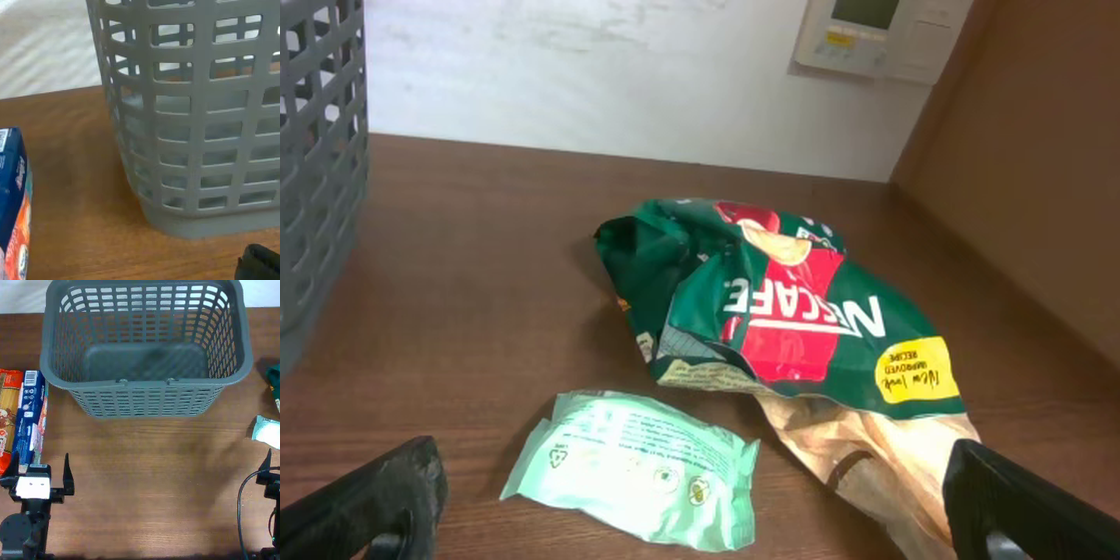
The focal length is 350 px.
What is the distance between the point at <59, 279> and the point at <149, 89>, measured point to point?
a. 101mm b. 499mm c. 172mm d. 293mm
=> c
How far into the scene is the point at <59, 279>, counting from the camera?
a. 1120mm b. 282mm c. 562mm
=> b
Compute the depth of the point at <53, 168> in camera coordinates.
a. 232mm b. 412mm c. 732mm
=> b
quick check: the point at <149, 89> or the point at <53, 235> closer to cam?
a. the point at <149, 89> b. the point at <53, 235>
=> a
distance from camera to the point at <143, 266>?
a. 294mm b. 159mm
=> a
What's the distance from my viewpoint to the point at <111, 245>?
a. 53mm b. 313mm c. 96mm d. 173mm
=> b
